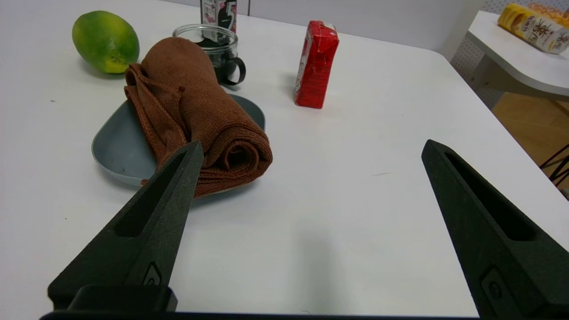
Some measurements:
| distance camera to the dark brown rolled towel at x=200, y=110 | 0.192 meters |
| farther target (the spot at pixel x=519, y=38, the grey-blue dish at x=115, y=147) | the spot at pixel x=519, y=38 |
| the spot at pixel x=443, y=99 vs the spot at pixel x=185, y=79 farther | the spot at pixel x=443, y=99 |
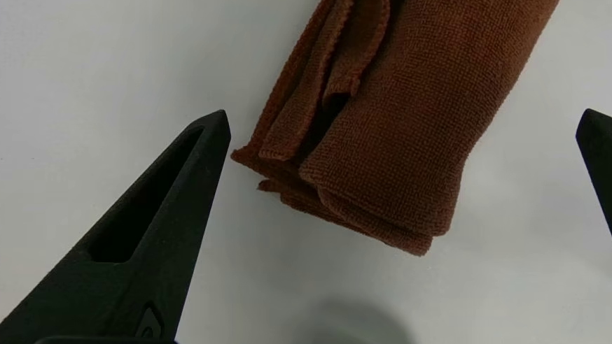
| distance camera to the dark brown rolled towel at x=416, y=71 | 0.144 meters |
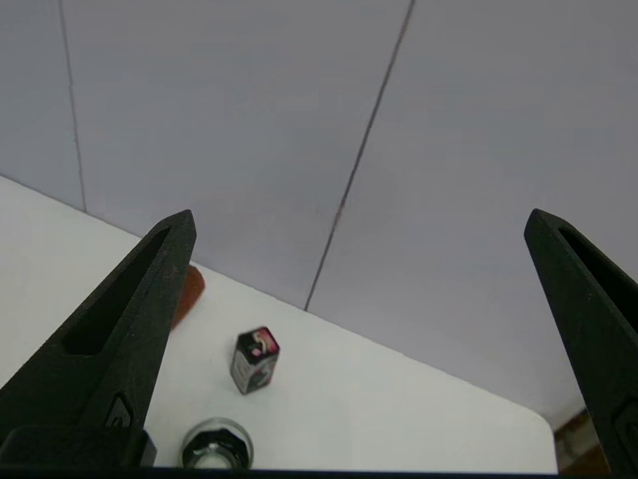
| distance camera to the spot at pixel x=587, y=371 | 0.088 meters |
